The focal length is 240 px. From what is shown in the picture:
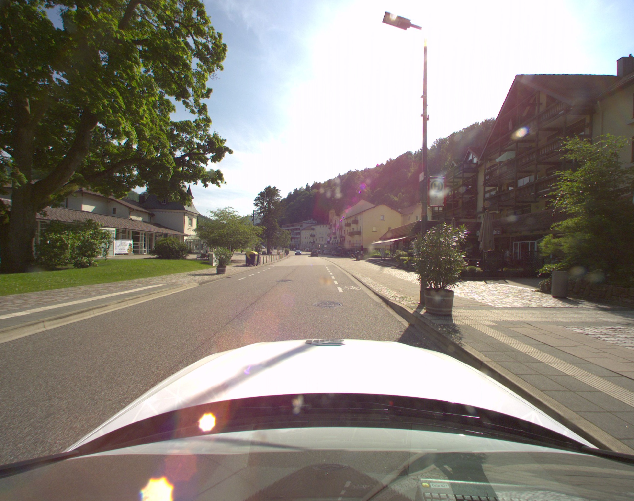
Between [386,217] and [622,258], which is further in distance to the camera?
[386,217]

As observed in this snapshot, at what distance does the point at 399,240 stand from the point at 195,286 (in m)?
25.2

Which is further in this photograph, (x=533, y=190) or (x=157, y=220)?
(x=157, y=220)

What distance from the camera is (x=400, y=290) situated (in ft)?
28.9

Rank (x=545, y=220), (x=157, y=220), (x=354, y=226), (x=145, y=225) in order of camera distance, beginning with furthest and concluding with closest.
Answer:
(x=354, y=226), (x=157, y=220), (x=145, y=225), (x=545, y=220)

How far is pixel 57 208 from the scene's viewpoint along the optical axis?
43.1 feet

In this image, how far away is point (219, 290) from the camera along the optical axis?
9379 millimetres

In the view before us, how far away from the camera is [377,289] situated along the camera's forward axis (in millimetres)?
9227

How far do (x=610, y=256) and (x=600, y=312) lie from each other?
342 cm

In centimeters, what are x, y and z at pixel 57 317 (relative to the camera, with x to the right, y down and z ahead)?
(-552, 142, 495)

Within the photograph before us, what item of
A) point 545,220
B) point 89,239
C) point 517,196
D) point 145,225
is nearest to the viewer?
point 89,239

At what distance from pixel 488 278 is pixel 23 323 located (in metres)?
16.3

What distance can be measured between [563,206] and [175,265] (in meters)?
21.0

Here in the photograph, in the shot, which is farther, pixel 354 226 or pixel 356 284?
pixel 354 226

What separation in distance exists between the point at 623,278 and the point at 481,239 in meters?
9.99

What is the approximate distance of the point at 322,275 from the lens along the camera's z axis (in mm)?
14320

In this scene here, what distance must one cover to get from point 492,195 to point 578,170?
19.2 m

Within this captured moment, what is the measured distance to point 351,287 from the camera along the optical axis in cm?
966

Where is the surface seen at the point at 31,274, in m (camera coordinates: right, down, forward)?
(-11.81, 1.01, 9.68)

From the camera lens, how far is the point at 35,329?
456 centimetres

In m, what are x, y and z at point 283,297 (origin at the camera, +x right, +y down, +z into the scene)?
(-1.22, 1.56, 7.67)

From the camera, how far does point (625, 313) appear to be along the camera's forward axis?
531 centimetres

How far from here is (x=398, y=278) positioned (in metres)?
12.8
